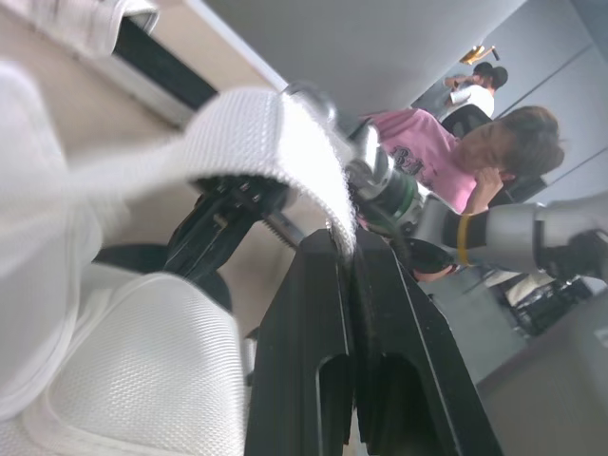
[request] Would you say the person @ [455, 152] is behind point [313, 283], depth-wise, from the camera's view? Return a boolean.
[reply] True
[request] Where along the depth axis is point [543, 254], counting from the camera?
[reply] About 12.4 inches.
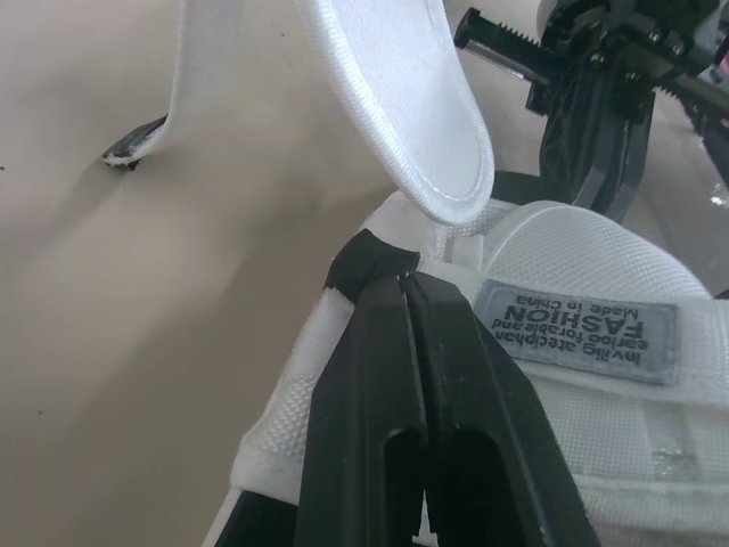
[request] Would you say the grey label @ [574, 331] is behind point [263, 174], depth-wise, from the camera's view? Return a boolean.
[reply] False
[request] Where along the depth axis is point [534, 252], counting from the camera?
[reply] About 4.3 inches.
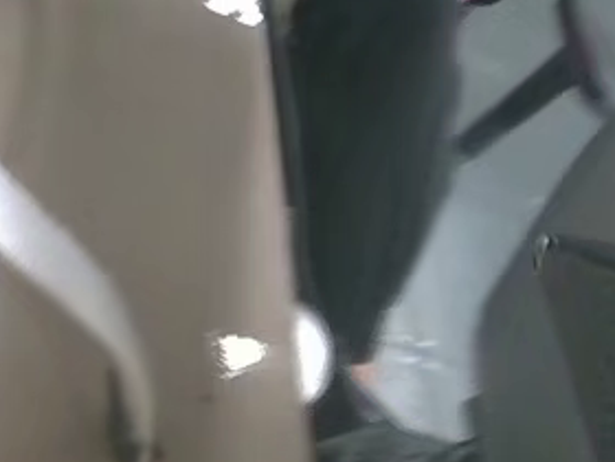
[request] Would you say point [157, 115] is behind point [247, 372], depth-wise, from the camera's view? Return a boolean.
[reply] True
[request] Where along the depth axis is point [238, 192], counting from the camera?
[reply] About 9.7 inches.
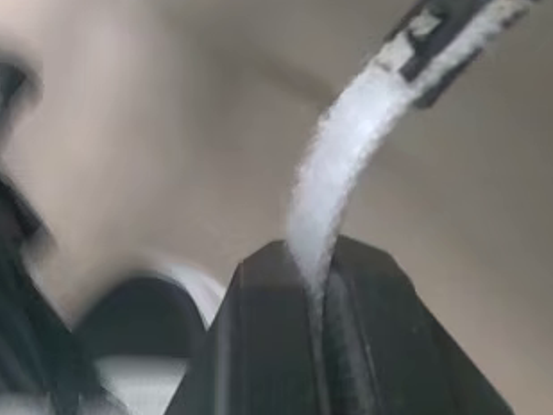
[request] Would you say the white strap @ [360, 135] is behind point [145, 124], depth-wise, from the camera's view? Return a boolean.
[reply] False
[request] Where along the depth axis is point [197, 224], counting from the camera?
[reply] About 7.6 inches.
